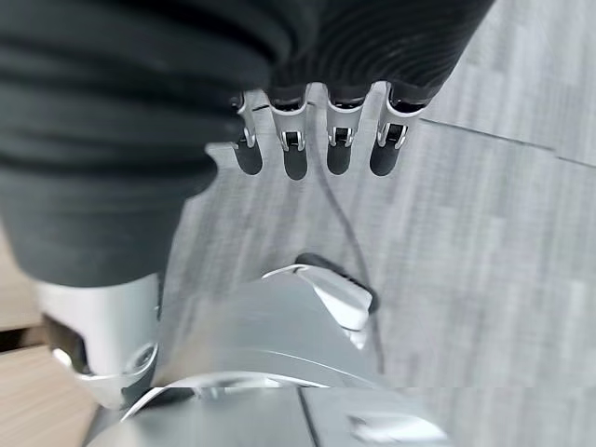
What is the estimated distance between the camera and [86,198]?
0.05 m

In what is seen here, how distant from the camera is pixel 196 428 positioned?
9.2 centimetres

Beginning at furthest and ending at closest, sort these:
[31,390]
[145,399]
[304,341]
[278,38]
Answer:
[31,390]
[304,341]
[145,399]
[278,38]

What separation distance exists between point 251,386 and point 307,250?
1.636 ft

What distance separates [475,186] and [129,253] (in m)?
0.70

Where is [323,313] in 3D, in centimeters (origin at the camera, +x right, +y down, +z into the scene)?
(2.9, 5.5, 21.1)

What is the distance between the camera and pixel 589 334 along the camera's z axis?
0.57m

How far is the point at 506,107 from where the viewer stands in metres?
0.63

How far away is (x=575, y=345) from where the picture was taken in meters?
0.57

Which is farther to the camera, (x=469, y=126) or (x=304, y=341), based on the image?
(x=469, y=126)

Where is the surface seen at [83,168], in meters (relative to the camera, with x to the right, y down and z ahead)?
(-0.035, -0.012, 0.051)

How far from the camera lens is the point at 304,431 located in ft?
0.30

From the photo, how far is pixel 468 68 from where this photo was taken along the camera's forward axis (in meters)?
0.64

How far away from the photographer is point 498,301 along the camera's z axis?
584mm

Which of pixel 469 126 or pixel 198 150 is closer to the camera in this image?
pixel 198 150

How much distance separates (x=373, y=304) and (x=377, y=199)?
0.699ft

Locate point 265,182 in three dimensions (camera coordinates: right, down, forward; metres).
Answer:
(-0.038, -0.115, 0.622)

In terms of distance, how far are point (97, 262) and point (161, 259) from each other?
0.01m

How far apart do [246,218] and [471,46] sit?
619 mm

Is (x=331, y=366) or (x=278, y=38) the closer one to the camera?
(x=278, y=38)

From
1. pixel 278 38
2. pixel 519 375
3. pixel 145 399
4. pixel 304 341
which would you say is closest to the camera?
pixel 278 38

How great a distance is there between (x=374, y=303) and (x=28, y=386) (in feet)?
2.08

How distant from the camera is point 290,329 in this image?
15.7 centimetres
